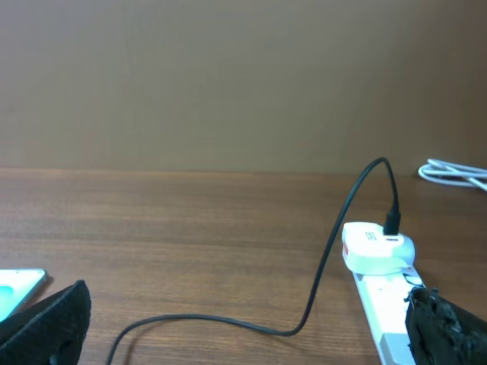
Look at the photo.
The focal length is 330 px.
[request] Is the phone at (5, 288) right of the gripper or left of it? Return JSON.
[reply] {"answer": "left"}
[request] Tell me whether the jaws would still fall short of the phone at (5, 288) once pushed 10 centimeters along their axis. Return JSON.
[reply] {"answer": true}
